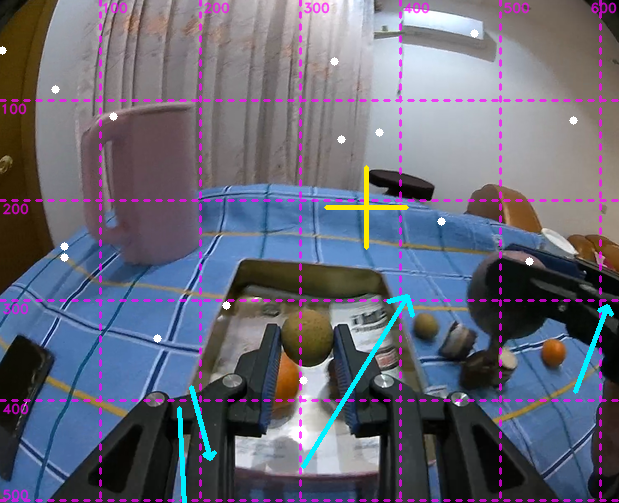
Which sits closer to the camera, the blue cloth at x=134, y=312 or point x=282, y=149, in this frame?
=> the blue cloth at x=134, y=312
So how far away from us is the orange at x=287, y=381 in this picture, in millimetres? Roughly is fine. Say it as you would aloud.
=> one hundred fifty-two millimetres
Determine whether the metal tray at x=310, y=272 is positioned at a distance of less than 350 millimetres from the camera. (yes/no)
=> yes
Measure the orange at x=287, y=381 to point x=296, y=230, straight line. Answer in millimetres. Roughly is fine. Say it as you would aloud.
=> two hundred eighty-four millimetres
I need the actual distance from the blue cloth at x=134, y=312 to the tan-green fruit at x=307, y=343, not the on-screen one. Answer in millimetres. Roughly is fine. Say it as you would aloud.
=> two hundred seventeen millimetres
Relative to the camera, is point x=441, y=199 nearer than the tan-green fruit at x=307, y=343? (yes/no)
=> no
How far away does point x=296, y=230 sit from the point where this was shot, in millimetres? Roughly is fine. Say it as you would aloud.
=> four hundred eleven millimetres
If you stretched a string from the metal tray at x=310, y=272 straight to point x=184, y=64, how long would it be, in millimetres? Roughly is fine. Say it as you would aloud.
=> nine hundred ninety-three millimetres
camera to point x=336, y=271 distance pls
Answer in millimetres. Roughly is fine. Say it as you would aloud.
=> two hundred sixty-three millimetres
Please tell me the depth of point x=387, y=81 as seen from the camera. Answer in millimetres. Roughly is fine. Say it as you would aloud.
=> two thousand one hundred nineteen millimetres
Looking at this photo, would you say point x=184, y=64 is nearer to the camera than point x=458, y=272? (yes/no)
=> no
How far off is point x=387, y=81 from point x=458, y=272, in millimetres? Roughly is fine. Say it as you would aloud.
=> two thousand five hundred sixty millimetres
